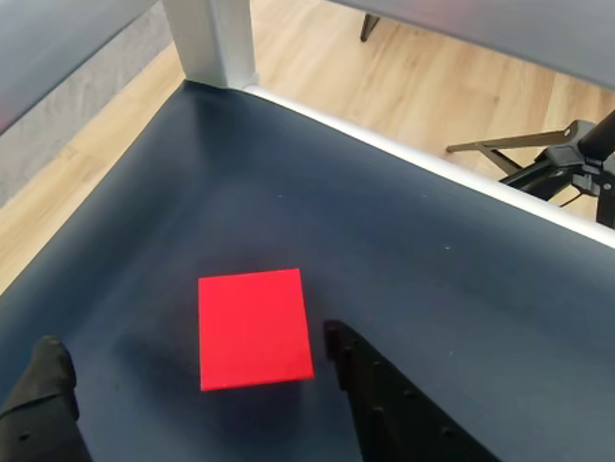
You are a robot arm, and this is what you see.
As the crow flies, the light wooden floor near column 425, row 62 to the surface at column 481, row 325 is 1.297 m.
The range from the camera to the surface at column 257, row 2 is 1.277 m.
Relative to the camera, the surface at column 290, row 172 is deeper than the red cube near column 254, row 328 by 0.052 m.
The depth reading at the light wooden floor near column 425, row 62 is 1.215 m.
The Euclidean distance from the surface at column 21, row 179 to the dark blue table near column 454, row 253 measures 1.363 m.
